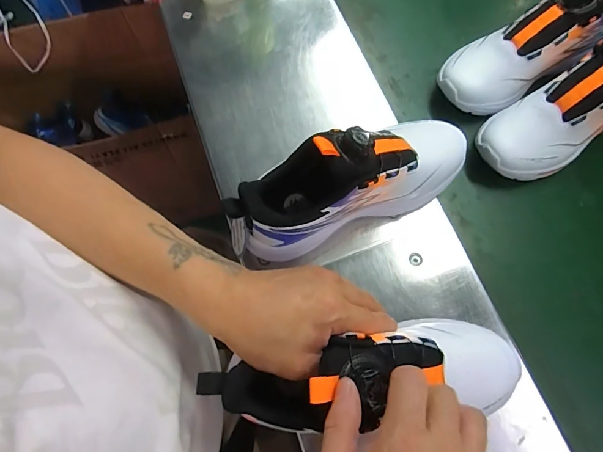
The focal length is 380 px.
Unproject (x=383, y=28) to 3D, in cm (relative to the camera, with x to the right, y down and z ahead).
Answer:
(12.2, -29.3, 55.9)

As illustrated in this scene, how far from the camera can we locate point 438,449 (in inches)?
8.42

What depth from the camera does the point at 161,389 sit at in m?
0.285

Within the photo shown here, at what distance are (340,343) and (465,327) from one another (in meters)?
0.142

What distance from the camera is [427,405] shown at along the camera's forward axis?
23.1cm

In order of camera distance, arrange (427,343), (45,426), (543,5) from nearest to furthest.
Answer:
1. (45,426)
2. (427,343)
3. (543,5)

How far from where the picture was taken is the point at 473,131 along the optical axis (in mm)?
504

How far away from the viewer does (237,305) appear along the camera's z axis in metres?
0.276

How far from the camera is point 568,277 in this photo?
17.61 inches

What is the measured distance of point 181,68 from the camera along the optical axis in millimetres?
483

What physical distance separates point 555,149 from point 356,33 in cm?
31.3

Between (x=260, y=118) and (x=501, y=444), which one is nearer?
(x=501, y=444)

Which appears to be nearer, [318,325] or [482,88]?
[318,325]

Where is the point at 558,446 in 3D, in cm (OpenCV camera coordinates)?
(24.1, 20.8, 35.5)

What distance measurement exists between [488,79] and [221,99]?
33.4 cm

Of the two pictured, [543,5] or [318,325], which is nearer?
[318,325]

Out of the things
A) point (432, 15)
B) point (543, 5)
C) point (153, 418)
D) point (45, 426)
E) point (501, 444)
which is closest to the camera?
point (45, 426)

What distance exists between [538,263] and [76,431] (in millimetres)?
485

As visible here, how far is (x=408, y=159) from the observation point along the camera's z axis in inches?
14.38

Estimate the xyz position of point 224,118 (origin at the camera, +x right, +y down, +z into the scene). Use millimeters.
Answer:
(-96, -134, 473)

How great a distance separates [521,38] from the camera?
17.81 inches

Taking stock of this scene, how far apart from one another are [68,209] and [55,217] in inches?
0.40

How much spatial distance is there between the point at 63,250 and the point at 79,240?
0.012 metres
